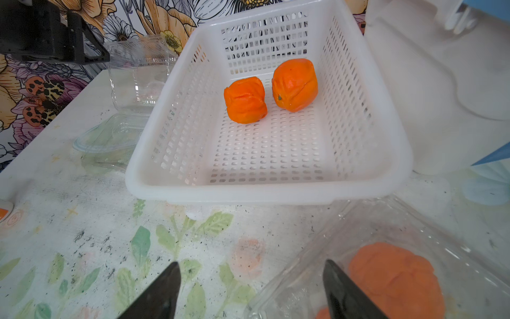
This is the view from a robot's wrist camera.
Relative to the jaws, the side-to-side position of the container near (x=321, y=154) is 105 mm right.
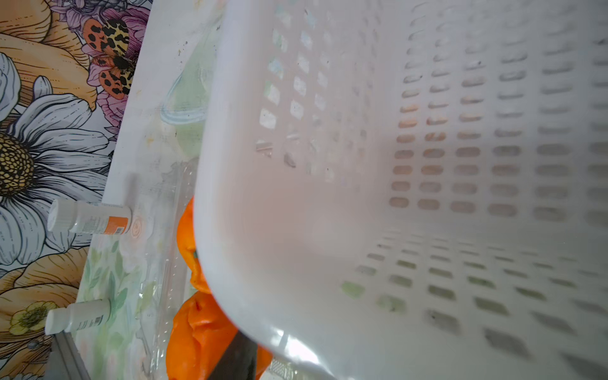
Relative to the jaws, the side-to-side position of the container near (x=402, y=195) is 63 mm right.
